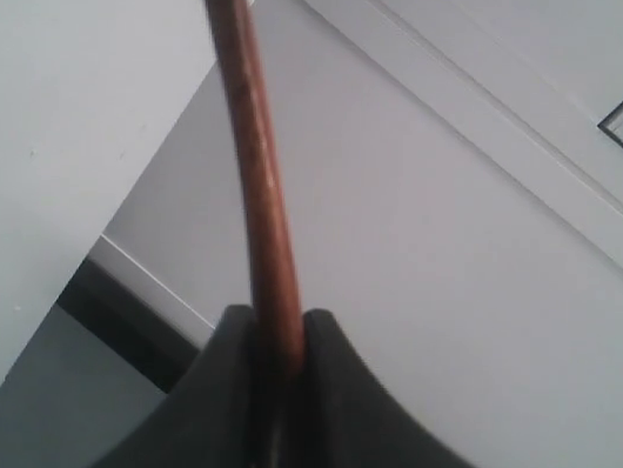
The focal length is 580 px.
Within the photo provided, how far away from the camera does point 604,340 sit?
898 millimetres

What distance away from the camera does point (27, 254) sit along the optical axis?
333mm

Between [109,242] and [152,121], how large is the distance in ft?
2.293

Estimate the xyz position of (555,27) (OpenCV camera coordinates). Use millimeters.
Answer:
(321, -272, 779)

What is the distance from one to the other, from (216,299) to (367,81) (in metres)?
0.461

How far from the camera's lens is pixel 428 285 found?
0.908 meters

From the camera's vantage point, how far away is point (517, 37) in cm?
78.9

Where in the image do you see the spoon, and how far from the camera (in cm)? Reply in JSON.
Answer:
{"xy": [259, 184], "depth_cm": 10.2}

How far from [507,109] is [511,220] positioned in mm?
161

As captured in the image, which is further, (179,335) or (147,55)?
(179,335)

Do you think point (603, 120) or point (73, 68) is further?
point (603, 120)

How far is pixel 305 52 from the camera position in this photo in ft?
2.709

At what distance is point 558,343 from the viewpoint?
0.910m

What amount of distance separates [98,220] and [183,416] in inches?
13.89

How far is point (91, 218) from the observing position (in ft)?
1.280

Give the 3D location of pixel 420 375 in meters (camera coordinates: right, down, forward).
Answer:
(0.175, 0.229, 0.956)

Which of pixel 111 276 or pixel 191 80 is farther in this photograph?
pixel 111 276

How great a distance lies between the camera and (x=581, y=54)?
784 mm
